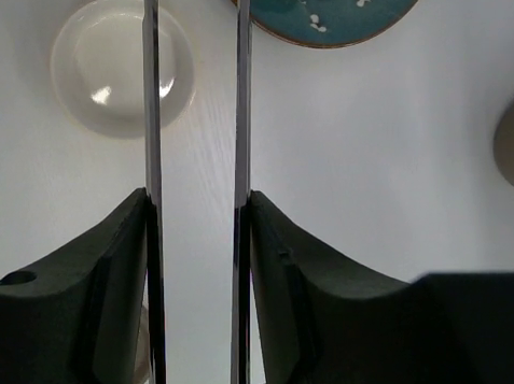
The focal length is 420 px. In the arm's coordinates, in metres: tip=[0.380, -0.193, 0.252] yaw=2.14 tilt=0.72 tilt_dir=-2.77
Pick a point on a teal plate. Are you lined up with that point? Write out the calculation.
Teal plate: at (399, 1)
Going straight down, the gripper lands at: (162, 125)
Gap right in the image ≈ 0.210 m
Gap up in the image ≈ 0.109 m
Image right, in the arm's axes = (cos(yaw), sin(yaw)) = (cos(2.14), sin(2.14)) = (-0.539, 0.842)
Image up, in the arm's axes = (-sin(yaw), cos(yaw)) = (-0.842, -0.539)
Move = gap right * image right + gap up * image up = 0.210 * (-0.539, 0.842) + 0.109 * (-0.842, -0.539) = (-0.205, 0.118) m
Target = tip + move = (0.380, -0.193) + (-0.205, 0.118) = (0.175, -0.075) m
Distance to move = sqrt((-0.205)^2 + 0.118^2) = 0.237 m
Lined up (within 0.02 m)? 0.237 >= 0.02, so no
